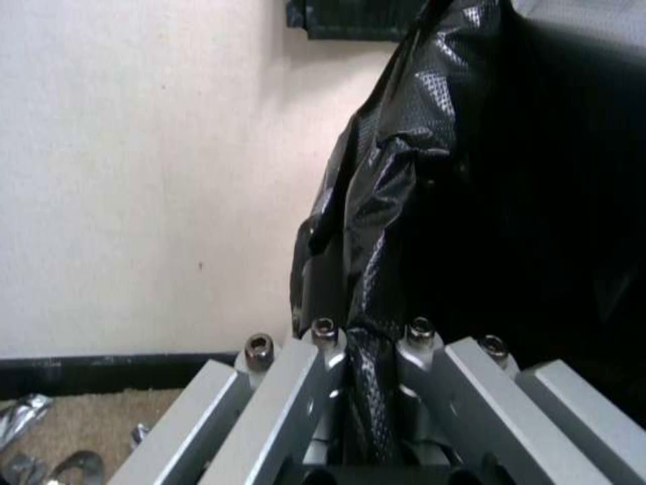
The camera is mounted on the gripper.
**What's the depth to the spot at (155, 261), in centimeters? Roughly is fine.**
38 centimeters

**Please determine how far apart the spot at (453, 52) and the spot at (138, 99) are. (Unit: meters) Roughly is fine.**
0.28 meters

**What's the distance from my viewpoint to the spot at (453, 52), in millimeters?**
128 millimeters

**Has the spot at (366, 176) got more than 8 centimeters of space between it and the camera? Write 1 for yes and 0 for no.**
1

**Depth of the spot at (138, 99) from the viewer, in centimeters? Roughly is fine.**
30 centimeters

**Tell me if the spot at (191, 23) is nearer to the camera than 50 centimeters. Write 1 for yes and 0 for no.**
1

